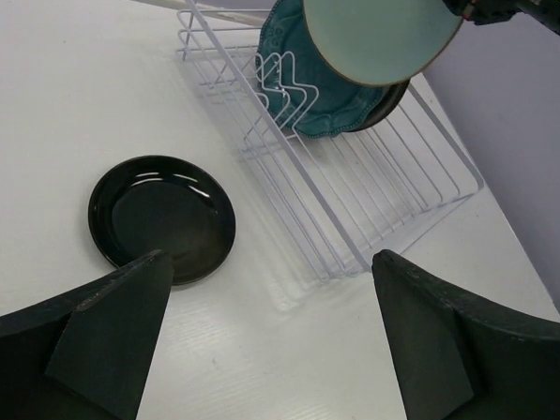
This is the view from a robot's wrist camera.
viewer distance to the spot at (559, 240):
72.8 centimeters.
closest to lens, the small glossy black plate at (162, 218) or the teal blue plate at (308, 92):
The small glossy black plate.
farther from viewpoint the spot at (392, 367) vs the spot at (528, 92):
The spot at (528, 92).
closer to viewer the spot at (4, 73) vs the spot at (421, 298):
The spot at (421, 298).
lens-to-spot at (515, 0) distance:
27.5 centimeters.
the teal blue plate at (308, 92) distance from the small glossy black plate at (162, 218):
25.8 centimeters.
